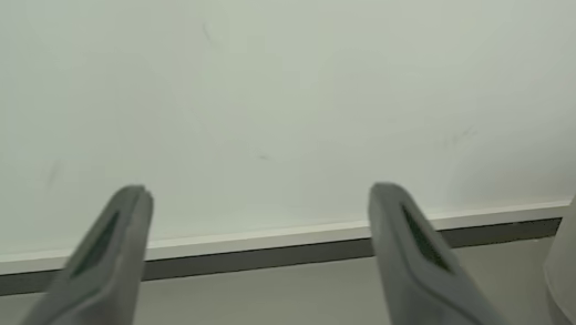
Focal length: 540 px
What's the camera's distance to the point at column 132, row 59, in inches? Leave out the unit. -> 24.8
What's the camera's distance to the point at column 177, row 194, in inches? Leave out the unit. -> 29.1
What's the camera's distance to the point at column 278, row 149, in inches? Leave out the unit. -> 29.2
